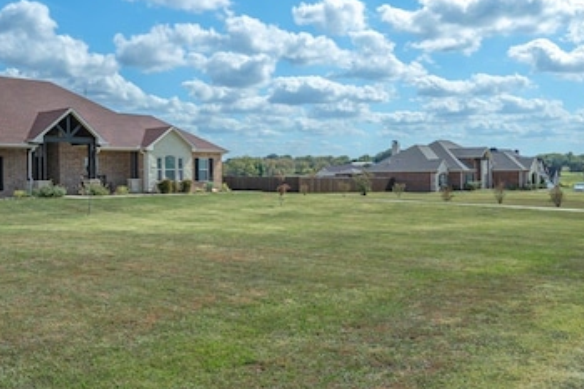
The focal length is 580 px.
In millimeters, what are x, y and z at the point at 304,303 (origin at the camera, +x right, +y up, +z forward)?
(142, -1459, 7873)

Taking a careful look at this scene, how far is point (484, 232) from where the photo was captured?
18.4 metres

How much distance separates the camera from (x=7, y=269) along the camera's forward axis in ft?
31.4

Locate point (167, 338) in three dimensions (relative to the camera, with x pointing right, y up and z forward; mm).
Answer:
(-1326, -1520, 6022)

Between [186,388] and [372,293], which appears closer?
[186,388]

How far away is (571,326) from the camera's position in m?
7.29

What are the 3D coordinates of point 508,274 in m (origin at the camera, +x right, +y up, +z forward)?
(3.76, -1.41, 10.78)

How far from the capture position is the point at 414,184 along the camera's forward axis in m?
67.3

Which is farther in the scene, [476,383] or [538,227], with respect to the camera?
[538,227]

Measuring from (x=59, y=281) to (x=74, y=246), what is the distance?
410 centimetres

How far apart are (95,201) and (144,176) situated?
7.57 m

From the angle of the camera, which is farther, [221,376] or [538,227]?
[538,227]

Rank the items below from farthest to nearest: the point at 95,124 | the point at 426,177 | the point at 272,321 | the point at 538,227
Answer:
1. the point at 426,177
2. the point at 95,124
3. the point at 538,227
4. the point at 272,321

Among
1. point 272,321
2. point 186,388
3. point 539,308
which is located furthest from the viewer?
point 539,308

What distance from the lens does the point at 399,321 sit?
7.12 m

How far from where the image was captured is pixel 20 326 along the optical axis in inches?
245

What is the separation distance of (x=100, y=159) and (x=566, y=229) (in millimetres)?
23651

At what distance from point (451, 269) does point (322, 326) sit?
16.4ft

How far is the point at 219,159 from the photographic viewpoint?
3993 cm

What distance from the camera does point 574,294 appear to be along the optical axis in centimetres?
922

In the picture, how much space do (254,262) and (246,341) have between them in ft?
16.7

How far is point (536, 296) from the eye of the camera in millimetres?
8931

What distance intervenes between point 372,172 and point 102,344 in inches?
2566
